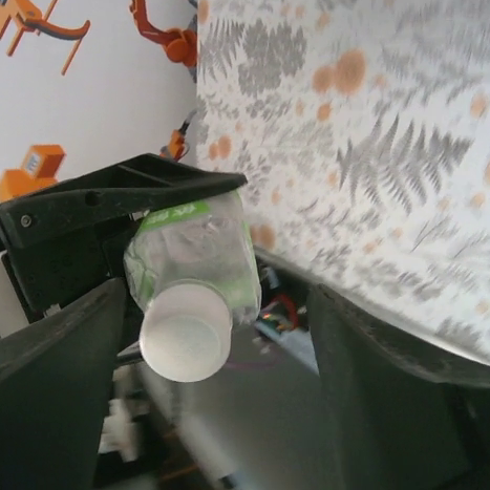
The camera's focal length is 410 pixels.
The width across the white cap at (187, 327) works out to 31 millimeters.
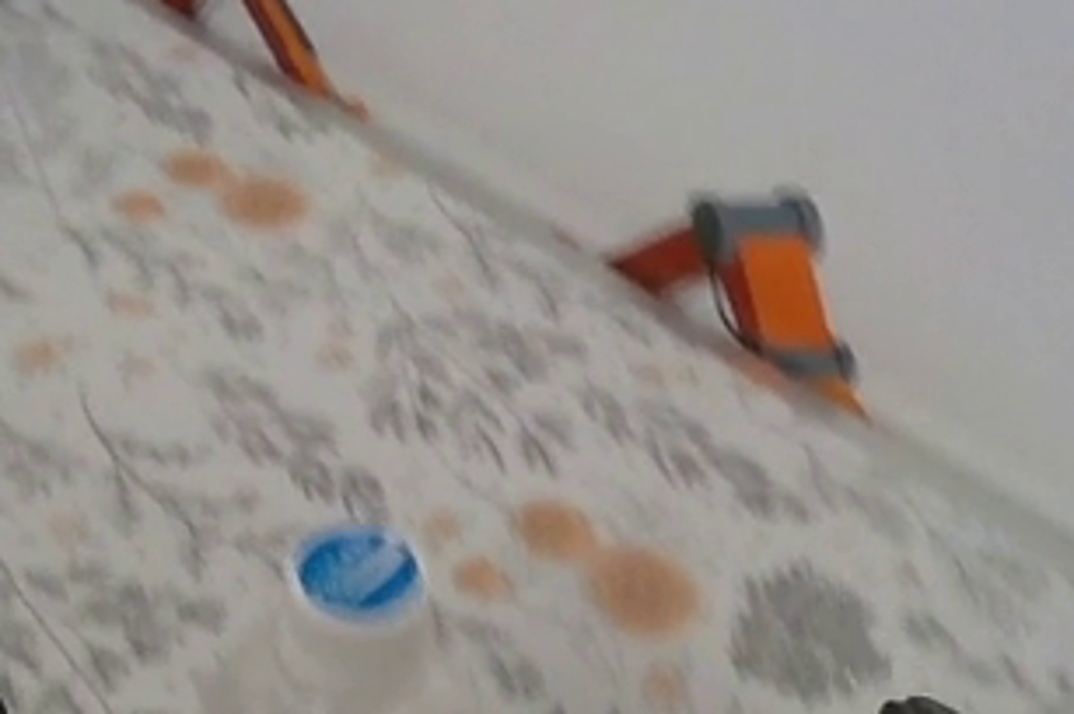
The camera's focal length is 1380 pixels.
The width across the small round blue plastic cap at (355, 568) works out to 25 millimeters.
